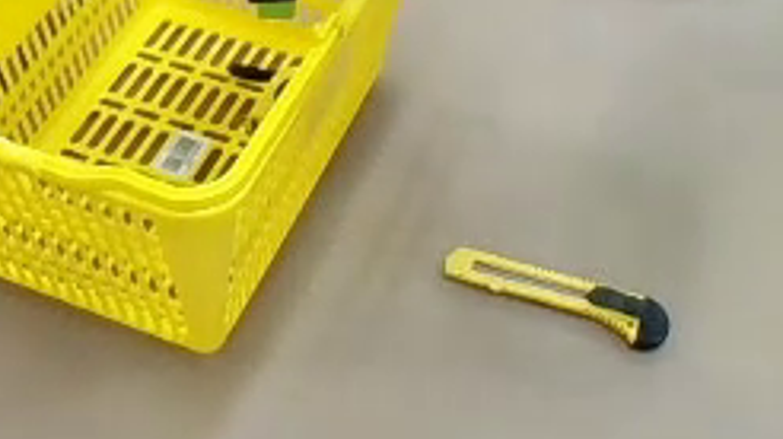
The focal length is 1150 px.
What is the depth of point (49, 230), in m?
0.600
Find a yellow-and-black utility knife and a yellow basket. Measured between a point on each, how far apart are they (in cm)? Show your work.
Yellow-and-black utility knife: at (625, 313), depth ≈ 69.5 cm
Yellow basket: at (221, 106), depth ≈ 79.9 cm
Gap across the image ≈ 29.5 cm
Depth gap = 79.9 - 69.5 = 10.4 cm
Straight-line distance = √(gap across the image² + depth gap²) = √(29.5² + 10.4²) = 31.3 cm
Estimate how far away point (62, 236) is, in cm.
59.9
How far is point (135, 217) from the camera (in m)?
0.548
